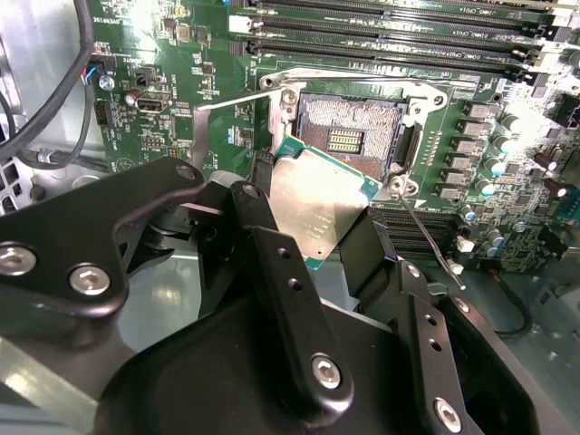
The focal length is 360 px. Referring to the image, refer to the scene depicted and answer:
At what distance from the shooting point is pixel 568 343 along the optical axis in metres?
0.203

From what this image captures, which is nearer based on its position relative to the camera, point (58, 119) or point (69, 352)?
point (69, 352)

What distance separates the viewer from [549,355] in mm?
207

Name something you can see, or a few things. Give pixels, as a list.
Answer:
- thin wire locking lever (428, 237)
- cpu cover (200, 132)

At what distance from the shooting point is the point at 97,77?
0.630 ft

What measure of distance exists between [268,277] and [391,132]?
0.501 feet

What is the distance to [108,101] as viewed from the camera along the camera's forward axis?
0.199 meters

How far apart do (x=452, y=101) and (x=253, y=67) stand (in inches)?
4.35

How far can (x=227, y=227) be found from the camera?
0.363 feet

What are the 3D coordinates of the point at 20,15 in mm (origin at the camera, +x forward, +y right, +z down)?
(186, -141, -104)

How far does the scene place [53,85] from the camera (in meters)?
0.208

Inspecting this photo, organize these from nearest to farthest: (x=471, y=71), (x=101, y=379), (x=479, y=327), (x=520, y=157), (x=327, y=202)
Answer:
(x=101, y=379) < (x=479, y=327) < (x=327, y=202) < (x=471, y=71) < (x=520, y=157)

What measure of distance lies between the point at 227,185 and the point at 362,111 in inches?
4.22

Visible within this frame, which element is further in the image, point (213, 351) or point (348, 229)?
point (348, 229)

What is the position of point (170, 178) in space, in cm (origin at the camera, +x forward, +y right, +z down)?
(10.2, -3.4, -1.0)

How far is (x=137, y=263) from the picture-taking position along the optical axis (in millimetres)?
108

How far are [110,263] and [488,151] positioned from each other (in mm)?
216

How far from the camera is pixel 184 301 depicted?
21.7cm
